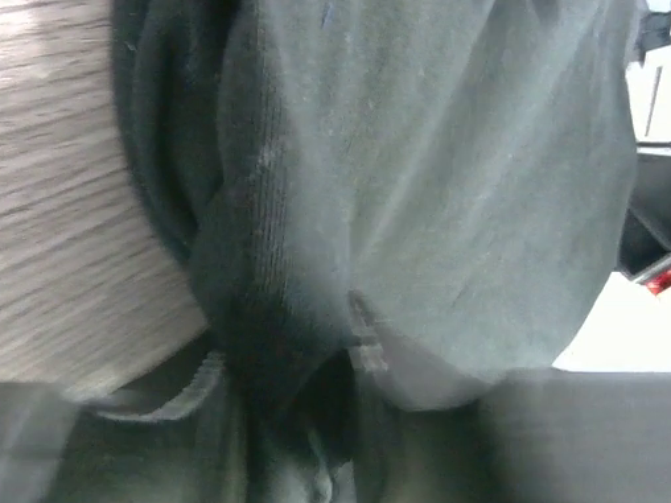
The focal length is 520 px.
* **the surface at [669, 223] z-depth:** 24.6 centimetres
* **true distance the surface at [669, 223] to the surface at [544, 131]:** 8.2 centimetres
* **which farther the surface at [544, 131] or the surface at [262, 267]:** the surface at [544, 131]
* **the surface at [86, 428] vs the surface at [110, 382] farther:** the surface at [110, 382]
